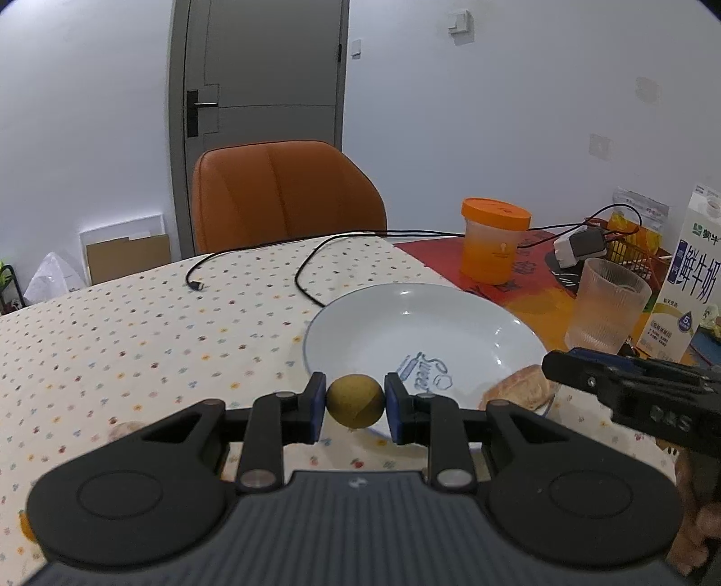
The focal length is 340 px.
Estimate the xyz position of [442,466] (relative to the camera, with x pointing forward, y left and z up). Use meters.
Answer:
(0.064, -0.018, -0.035)

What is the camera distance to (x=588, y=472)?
0.052m

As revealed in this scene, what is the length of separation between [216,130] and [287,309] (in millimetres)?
1399

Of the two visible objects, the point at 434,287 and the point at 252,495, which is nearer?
the point at 252,495

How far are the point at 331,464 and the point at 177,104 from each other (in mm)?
1621

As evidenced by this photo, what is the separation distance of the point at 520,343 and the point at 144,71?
5.648 feet

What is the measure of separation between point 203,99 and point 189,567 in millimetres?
1692

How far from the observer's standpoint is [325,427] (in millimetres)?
234

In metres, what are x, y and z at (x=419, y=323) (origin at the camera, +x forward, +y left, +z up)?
(0.335, -0.063, -0.022)

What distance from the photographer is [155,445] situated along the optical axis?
0.207ft

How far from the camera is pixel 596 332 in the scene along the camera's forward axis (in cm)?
28.8

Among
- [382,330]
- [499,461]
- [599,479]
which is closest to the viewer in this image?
[599,479]

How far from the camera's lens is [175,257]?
150.9cm

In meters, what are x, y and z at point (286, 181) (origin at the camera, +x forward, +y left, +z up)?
(0.688, 0.155, 0.262)

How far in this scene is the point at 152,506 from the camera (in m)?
0.045

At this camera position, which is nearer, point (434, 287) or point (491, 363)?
point (491, 363)

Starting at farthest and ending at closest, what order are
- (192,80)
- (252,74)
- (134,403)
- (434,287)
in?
(252,74) > (192,80) > (434,287) > (134,403)

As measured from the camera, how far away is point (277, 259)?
0.485m

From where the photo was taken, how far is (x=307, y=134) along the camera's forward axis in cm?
156.5

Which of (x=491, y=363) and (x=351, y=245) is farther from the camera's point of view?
(x=351, y=245)

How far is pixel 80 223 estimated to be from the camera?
1.177 meters

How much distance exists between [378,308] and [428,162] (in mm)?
1006

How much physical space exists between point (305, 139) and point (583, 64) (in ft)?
4.459
